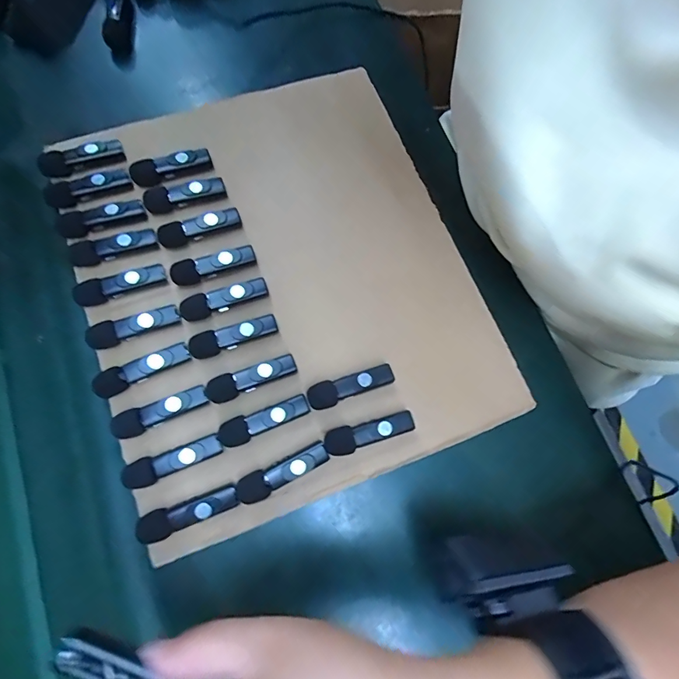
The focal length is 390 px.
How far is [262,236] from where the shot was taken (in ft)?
1.030

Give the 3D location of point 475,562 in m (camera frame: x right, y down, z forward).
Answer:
(0.070, 0.115, 0.204)

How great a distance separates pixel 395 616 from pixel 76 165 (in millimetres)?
424

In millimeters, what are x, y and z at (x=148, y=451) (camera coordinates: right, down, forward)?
(-137, 80, 283)

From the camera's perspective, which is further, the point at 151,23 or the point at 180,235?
the point at 151,23

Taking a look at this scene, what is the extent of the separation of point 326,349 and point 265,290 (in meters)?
0.066

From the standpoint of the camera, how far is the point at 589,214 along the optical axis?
206 millimetres

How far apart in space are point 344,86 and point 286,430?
0.311m

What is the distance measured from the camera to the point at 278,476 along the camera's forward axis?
267 millimetres

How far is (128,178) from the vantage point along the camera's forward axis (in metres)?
0.323

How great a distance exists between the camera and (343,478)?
28.4cm

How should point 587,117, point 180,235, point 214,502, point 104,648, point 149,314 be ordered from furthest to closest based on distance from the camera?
1. point 180,235
2. point 149,314
3. point 214,502
4. point 587,117
5. point 104,648

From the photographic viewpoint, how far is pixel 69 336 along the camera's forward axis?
0.298 metres

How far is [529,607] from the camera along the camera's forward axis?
195 mm

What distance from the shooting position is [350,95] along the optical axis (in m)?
0.364

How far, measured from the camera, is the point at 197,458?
0.269 meters

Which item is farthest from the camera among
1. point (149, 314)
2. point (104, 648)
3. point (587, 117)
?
point (149, 314)

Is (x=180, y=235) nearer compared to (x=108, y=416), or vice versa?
(x=108, y=416)

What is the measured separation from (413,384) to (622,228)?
166mm

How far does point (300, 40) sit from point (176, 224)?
230 millimetres

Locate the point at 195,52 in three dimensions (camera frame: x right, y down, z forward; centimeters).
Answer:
(-14.0, -27.8, 38.2)

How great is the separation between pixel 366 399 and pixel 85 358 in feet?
0.697

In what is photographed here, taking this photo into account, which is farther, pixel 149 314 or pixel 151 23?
pixel 151 23
